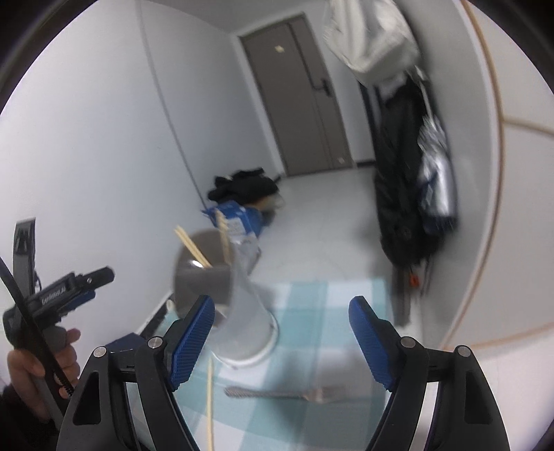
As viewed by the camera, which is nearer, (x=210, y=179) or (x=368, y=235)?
(x=368, y=235)

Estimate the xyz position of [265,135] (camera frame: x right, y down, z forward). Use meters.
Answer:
(-0.214, -1.270, 2.344)

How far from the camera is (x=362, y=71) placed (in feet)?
0.95

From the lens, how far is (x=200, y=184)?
1.39 m

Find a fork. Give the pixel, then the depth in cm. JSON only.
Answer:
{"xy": [287, 394], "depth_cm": 22.4}

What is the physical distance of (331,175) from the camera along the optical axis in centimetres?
227.3

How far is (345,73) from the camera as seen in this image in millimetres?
1667

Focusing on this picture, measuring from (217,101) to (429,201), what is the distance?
189.6cm

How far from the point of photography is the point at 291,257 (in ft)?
3.95

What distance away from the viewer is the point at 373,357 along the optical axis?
7.2 centimetres

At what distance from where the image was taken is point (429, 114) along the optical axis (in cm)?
29.4

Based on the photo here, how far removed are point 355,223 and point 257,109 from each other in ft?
6.08

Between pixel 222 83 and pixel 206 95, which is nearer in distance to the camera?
pixel 206 95

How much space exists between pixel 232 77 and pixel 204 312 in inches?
97.15

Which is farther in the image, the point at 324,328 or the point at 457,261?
the point at 457,261

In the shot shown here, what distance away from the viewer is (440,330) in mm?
404

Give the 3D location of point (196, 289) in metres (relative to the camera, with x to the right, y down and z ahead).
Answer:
(-0.123, 0.068, 0.279)

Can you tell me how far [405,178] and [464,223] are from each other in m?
0.16
